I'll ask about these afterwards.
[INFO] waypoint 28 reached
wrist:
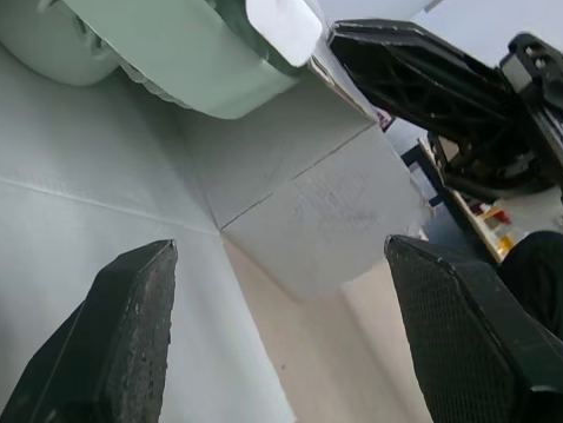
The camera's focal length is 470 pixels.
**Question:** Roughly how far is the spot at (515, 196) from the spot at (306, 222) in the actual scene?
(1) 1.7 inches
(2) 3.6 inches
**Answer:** (2)

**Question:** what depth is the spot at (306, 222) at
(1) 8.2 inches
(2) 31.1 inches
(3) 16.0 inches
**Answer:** (1)

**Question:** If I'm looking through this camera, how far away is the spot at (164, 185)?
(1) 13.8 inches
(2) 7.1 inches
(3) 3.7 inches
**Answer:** (2)

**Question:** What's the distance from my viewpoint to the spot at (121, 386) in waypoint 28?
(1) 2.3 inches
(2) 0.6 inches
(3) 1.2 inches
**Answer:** (1)

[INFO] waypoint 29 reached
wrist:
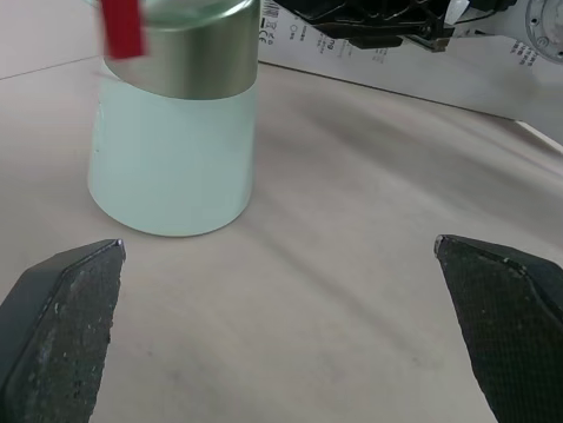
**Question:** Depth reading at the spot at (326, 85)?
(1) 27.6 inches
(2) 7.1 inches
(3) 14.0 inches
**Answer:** (3)

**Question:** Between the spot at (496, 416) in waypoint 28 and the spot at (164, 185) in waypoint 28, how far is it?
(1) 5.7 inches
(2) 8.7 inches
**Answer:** (1)

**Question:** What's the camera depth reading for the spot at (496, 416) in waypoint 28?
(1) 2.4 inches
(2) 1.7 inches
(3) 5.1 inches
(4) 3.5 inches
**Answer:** (1)

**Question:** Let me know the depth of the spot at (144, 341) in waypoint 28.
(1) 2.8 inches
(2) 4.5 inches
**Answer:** (1)

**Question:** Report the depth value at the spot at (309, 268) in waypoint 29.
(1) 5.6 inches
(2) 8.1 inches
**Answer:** (2)

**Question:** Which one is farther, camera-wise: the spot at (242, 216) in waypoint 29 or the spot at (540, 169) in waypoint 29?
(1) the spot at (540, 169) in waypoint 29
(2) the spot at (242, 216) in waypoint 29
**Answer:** (1)

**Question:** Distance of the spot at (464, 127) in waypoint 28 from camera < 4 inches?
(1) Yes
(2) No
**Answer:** (2)

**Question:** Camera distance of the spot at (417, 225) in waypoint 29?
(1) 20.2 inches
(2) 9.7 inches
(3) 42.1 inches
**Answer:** (2)

